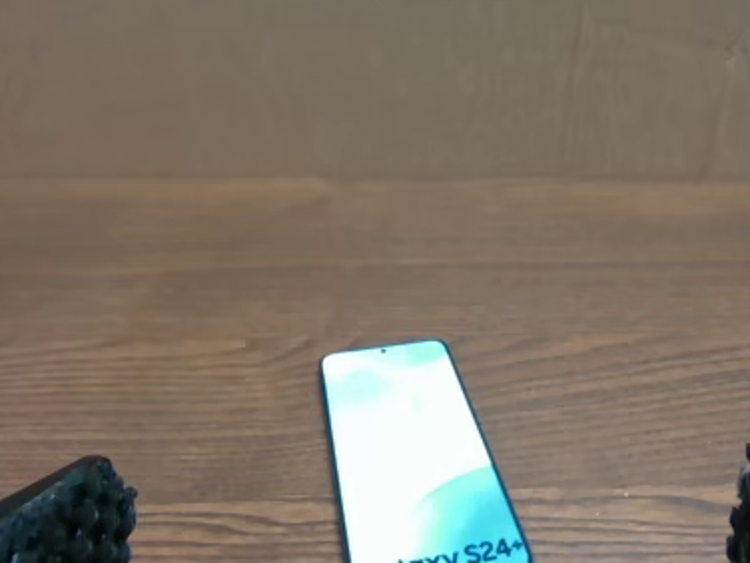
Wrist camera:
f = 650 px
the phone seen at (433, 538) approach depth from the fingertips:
12 centimetres
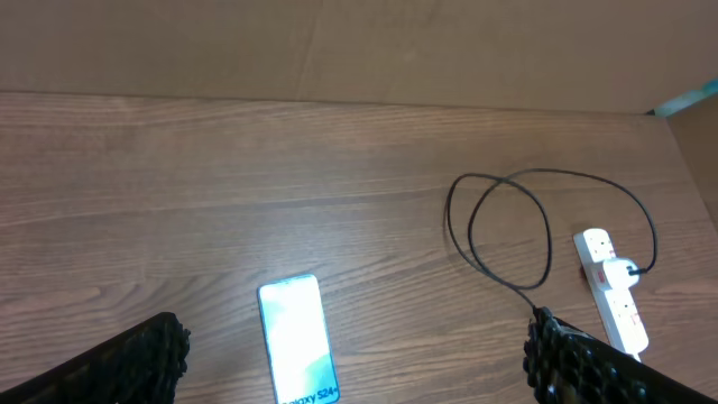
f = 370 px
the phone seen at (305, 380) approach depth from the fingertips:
23 centimetres
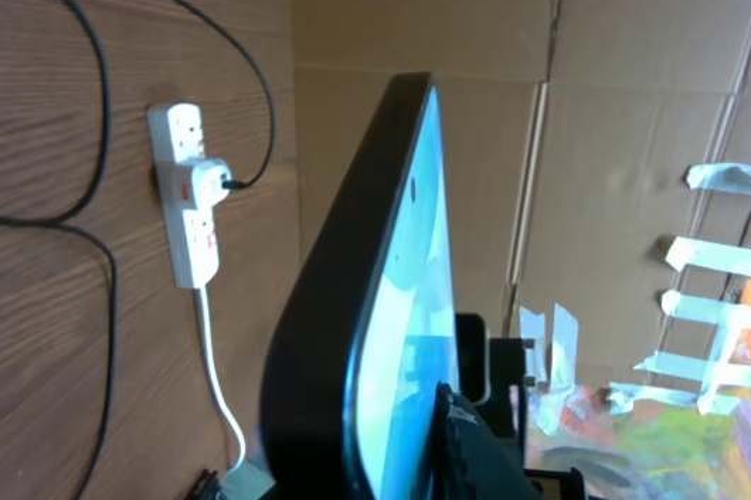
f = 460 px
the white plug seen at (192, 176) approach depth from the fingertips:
38 centimetres
